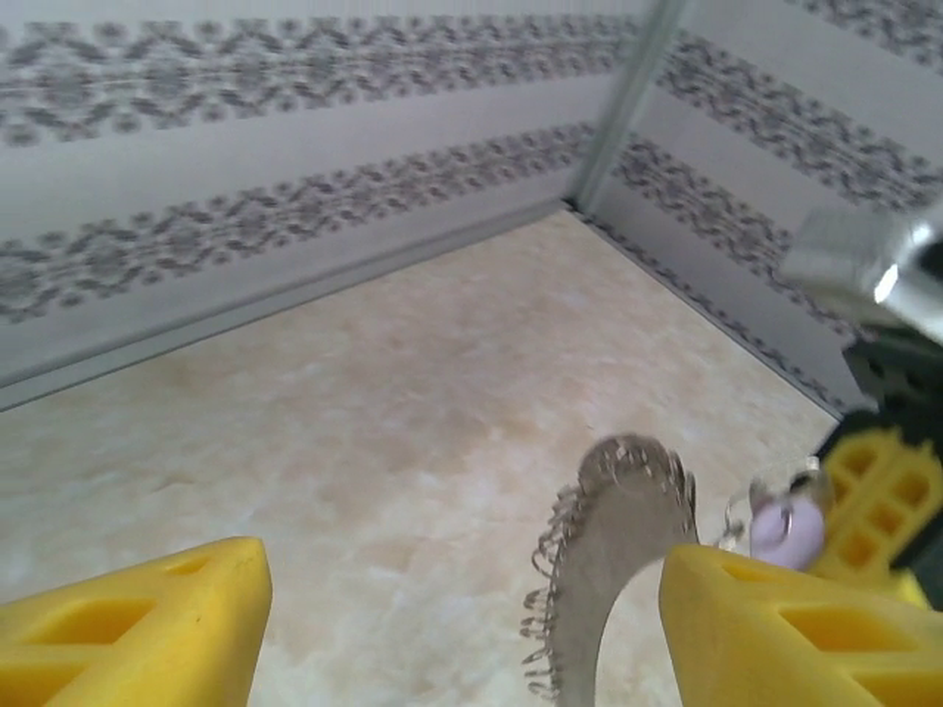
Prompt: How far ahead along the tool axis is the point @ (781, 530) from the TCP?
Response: 6.8 cm

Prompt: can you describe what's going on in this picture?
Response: two yellow gripper fingers reach in from the bottom of the frame over a beige, marbled surface. a curved grey-brown strip with small wire-like loops along its edge sits between them, and there's a blurry cluster of yellow, black, silver and pale purple parts on the right. behind it all are light panels with bands of grey patterned decoration, meeting in a corner.

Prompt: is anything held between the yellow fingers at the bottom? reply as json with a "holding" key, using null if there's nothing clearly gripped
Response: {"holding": null}

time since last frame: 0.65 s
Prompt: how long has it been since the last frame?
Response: it's been 0.65 s since the last frame.

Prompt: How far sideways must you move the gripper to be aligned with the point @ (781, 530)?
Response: 9.8 cm to the right

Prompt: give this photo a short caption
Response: yellow gripper over a beige marbled surface

